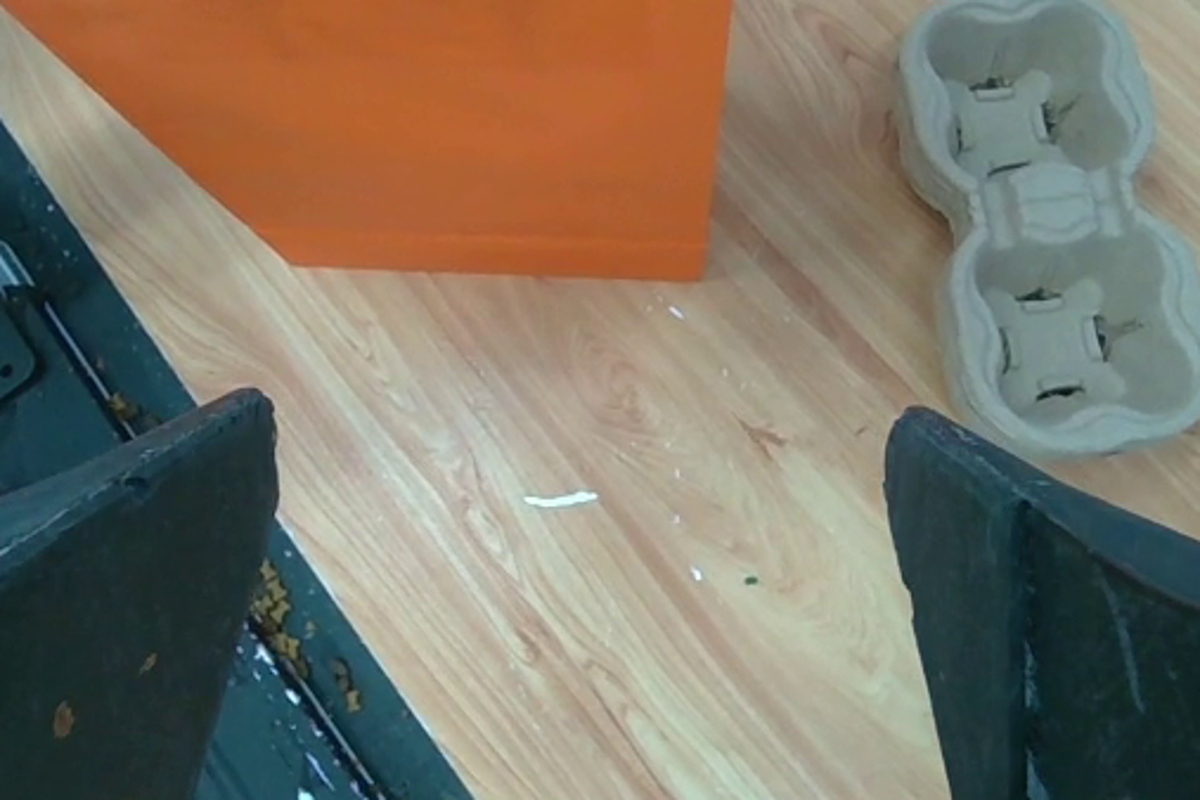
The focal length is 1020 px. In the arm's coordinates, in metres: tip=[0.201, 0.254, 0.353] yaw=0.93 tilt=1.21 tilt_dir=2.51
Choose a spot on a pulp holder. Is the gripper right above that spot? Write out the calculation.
Pulp holder: pixel (1071, 311)
Going straight down, the gripper lands at: (629, 569)
Gap right in the picture ~ 0.203 m
Gap up in the picture ~ 0.111 m
Picture right, in the arm's axes = (cos(yaw), sin(yaw)) = (cos(0.93), sin(0.93)) = (0.598, 0.802)
Picture up, in the arm's axes = (-sin(yaw), cos(yaw)) = (-0.802, 0.598)
Move = gap right * picture right + gap up * picture up = 0.203 * (0.598, 0.802) + 0.111 * (-0.802, 0.598) = (0.032, 0.229) m
Target = tip + move = (0.201, 0.254) + (0.032, 0.229) = (0.233, 0.483) m
Length of the move = sqrt(0.032**2 + 0.229**2) = 0.231 m
Lined up (within 0.02 m)? 0.231 >= 0.02, so no
